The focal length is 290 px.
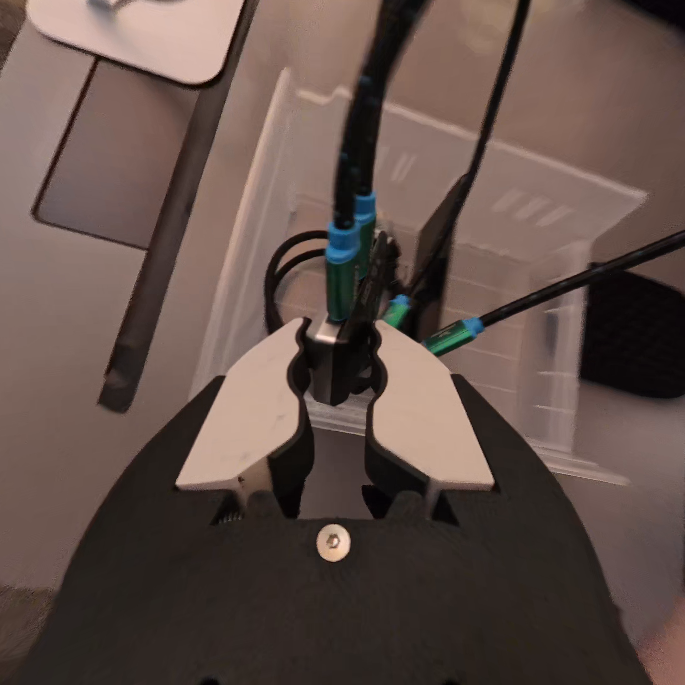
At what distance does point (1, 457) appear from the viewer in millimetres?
219

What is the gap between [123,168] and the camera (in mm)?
257

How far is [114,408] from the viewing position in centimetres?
23.5

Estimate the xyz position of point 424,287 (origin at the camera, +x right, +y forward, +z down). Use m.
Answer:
(0.068, 0.240, -0.046)

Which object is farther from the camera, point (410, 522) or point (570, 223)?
point (570, 223)

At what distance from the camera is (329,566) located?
0.154 ft

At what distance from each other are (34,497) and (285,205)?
1.001 ft

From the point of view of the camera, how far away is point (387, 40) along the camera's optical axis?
0.063 metres

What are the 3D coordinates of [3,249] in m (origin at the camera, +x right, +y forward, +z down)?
(-0.277, 0.235, -0.076)

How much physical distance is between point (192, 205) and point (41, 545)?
11.66 inches

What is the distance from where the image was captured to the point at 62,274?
24.0 centimetres

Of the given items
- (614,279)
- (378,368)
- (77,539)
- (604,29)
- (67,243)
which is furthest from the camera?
(604,29)

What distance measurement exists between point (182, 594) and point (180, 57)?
40.5 cm

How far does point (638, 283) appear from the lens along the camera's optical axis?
1.034 feet

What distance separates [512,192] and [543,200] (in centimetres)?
2.7

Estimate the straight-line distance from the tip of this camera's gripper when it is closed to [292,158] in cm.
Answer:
17.7

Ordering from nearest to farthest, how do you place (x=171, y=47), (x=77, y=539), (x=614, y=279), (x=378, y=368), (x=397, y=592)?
(x=397, y=592), (x=378, y=368), (x=77, y=539), (x=171, y=47), (x=614, y=279)

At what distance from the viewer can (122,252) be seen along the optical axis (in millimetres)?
250

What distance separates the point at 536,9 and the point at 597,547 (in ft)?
2.044

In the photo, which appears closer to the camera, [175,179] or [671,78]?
[175,179]

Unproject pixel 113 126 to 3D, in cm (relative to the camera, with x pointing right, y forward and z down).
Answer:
(-20.6, 26.0, -19.5)

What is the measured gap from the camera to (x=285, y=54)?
11.60 inches

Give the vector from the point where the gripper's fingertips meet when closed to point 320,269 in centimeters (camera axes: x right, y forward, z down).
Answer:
(-2.0, 13.2, -6.2)

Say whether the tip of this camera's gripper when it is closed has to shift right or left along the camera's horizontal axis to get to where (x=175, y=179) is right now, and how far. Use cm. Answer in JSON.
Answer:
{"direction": "left", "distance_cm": 15.3}

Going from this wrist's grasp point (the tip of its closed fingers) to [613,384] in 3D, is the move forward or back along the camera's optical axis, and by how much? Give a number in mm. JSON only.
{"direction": "forward", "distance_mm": 161}

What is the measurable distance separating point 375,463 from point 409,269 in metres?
0.248

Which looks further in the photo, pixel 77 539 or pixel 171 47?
pixel 171 47
